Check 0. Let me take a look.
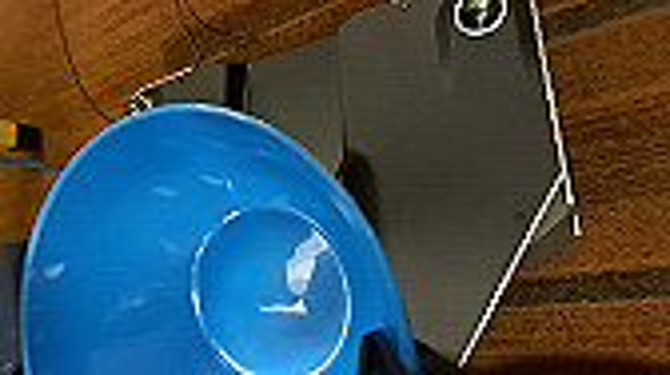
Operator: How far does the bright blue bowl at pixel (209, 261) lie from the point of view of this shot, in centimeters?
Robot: ~19.1cm
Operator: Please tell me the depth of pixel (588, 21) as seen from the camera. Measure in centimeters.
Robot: ~59.4cm
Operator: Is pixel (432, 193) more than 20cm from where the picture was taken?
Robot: yep
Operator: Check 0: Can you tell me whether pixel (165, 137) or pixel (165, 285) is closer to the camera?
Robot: pixel (165, 137)
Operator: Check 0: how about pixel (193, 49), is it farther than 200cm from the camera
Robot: nope
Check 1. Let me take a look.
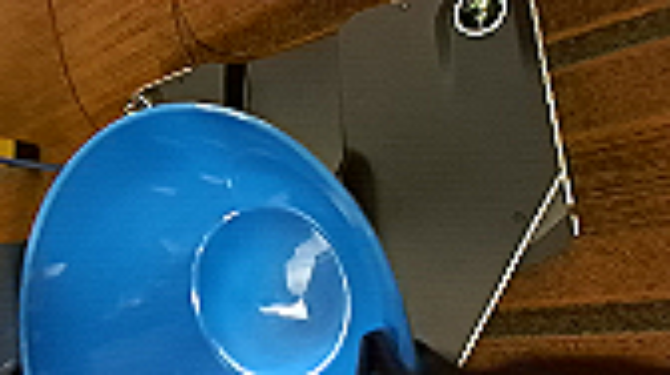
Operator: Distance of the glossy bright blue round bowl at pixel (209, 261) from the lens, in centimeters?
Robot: ~18.8cm
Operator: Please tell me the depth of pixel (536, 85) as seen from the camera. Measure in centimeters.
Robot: ~37.6cm
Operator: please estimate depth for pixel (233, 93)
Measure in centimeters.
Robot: ~58.7cm
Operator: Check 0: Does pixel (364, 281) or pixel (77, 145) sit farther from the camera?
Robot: pixel (77, 145)
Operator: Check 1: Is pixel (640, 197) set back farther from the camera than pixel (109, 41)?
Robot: nope
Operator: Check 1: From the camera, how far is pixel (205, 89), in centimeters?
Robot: ~59.2cm
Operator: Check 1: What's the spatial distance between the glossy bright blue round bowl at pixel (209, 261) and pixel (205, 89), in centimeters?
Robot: ~47.3cm
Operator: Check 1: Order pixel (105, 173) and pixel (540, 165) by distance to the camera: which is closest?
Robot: pixel (105, 173)
